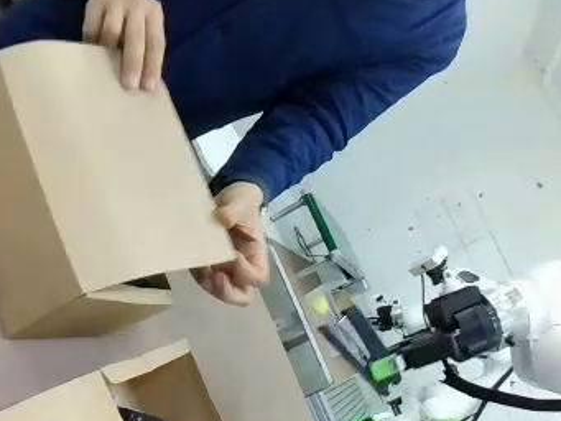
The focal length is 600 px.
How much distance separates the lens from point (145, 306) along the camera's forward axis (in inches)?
21.21

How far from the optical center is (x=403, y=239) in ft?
11.121

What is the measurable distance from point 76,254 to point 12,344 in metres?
0.097

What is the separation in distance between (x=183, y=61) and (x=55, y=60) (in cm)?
25.7

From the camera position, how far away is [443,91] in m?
3.552

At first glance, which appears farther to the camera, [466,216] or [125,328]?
[466,216]

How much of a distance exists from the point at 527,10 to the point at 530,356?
9.725 feet

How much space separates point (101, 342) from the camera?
575 mm

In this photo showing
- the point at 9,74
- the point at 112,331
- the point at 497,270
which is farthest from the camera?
the point at 497,270

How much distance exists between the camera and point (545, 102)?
3.421 metres

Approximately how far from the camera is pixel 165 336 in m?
0.723

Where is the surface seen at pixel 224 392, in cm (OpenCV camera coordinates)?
(-7.8, 25.8, 81.8)

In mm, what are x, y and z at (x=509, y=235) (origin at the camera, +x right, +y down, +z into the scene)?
(1316, 118, 3268)

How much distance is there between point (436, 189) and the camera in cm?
341.5

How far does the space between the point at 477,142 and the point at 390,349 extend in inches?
117.27

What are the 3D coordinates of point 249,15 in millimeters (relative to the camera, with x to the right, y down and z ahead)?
(-35, -244, 720)

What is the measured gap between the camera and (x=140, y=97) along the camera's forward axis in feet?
1.995

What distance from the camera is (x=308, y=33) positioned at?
73.0 centimetres

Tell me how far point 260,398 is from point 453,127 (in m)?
2.882

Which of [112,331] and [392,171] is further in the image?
[392,171]

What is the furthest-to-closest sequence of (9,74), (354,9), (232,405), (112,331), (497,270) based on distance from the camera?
(497,270)
(232,405)
(354,9)
(112,331)
(9,74)

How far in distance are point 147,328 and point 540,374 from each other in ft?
1.706

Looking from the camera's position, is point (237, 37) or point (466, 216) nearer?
point (237, 37)
